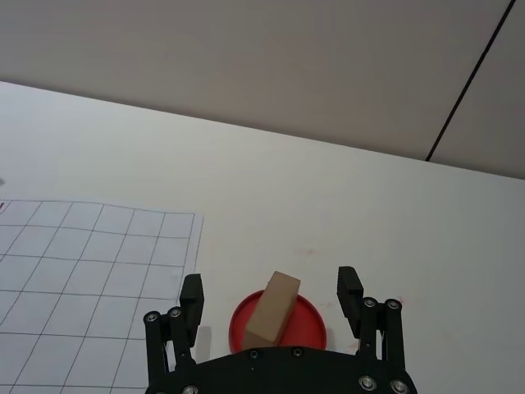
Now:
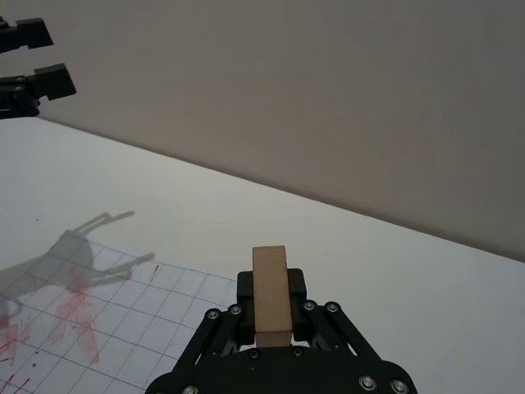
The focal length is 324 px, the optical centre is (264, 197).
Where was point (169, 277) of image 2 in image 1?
[32, 201]
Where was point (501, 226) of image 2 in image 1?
[355, 117]
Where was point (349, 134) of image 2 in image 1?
[216, 38]
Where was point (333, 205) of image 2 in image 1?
[211, 119]
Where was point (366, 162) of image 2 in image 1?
[236, 67]
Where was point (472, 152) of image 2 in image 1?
[327, 48]
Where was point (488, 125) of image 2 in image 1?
[336, 20]
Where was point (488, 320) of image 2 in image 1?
[351, 190]
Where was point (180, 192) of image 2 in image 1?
[31, 117]
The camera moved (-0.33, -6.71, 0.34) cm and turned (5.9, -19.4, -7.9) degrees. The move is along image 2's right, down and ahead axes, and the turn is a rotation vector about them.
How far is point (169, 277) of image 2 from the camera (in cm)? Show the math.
In image 1: (32, 201)
Lens distortion: small
Corrected for the turn = (32, 201) rotated by (-5.9, 19.4, 7.9) degrees = (169, 211)
Parallax in y = 211 − 277 = -66 px
Pixels from centre = 211 − 197 = 14 px
Depth = (focal length × move down − pixels from centre × move ahead) / parallax = (324 × (-6.71) − 14 × 0.34) / (-66) = (-2174.04 − 4.76) / (-66) = -2178.8 / (-66) = 33.0 cm
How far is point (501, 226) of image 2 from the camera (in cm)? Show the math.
In image 1: (355, 117)
Lens distortion: small
Corrected for the turn = (355, 117) rotated by (-5.9, 19.4, 7.9) degrees = (498, 164)
Parallax in y = 164 − 226 = -62 px
Pixels from centre = 164 − 197 = -33 px
Depth = (focal length × move down − pixels from centre × move ahead) / parallax = (324 × (-6.71) − (-33) × 0.34) / (-62) = (-2174.04 − (-11.22)) / (-62) = -2162.82 / (-62) = 34.9 cm
